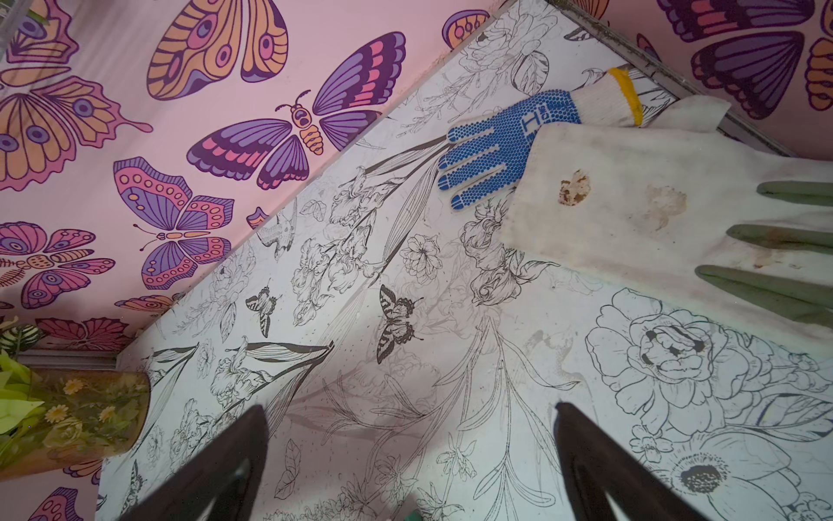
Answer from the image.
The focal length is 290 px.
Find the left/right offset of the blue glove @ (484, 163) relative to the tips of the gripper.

Approximately 3.4 in right.

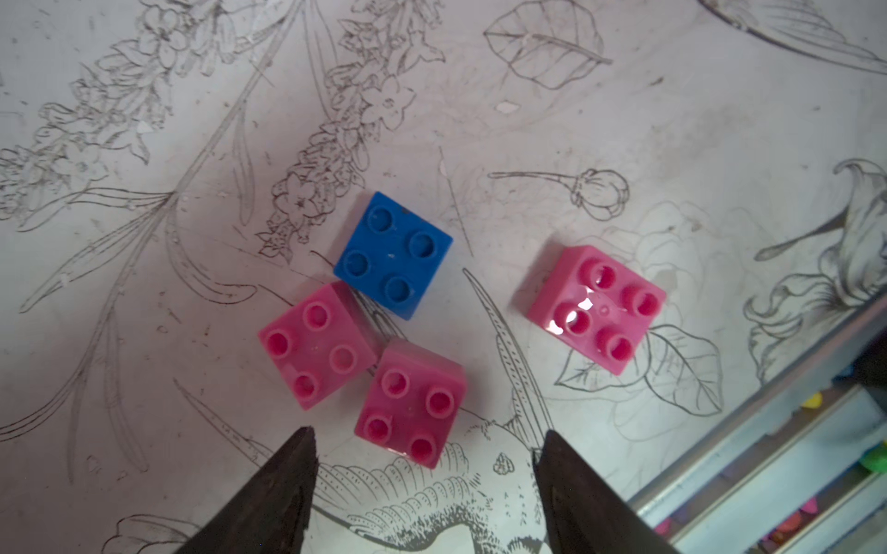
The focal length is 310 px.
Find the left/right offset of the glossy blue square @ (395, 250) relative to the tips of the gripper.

Approximately 0.5 in left.

